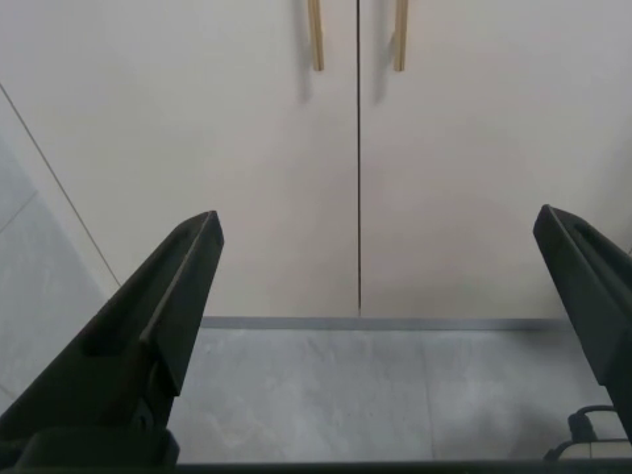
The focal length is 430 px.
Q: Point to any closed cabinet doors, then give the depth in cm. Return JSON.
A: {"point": [358, 158], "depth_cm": 47.5}
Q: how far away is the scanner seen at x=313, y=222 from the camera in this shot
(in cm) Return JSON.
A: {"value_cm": null}
